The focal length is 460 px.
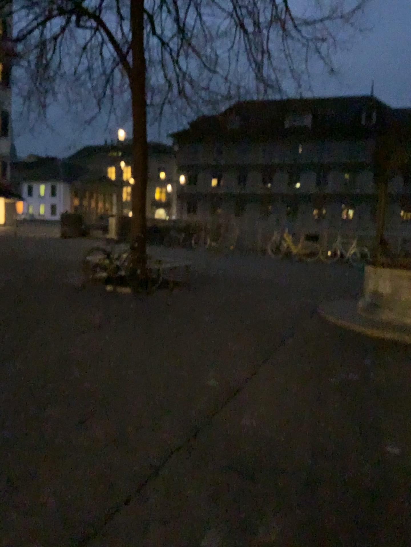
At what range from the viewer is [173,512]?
206 centimetres

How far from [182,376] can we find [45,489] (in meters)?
1.78

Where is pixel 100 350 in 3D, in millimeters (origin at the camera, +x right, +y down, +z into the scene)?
(-972, 776, 4301)

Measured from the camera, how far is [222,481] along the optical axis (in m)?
2.33

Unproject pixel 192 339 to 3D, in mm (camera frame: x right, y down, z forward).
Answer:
(-129, 776, 4938)

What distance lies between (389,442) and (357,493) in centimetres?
71

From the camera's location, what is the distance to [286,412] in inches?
127

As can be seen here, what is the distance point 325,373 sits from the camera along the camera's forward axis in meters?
4.15

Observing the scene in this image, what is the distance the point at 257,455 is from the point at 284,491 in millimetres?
354

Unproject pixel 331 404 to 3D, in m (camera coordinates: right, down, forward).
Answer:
(0.95, 1.02, 3.44)

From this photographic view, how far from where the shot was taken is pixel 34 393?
3221mm

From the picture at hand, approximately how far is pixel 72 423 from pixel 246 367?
182cm

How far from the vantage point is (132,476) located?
90.8 inches

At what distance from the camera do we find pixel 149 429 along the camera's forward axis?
282 centimetres

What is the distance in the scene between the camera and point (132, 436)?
107 inches

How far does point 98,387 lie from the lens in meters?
3.44
